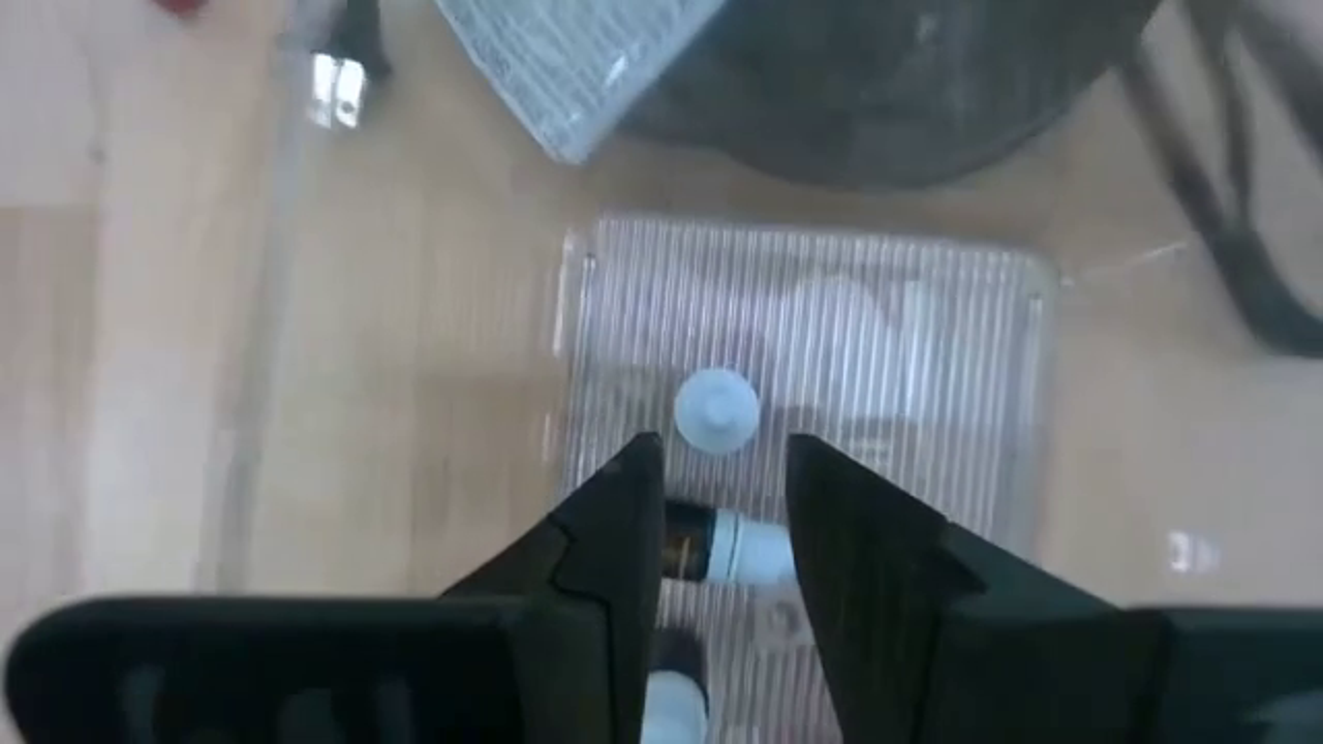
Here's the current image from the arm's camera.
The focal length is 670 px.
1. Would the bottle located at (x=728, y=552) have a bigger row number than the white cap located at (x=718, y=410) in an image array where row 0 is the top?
Yes
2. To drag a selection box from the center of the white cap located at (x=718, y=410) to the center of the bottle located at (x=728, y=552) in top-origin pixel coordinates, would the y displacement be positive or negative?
Positive
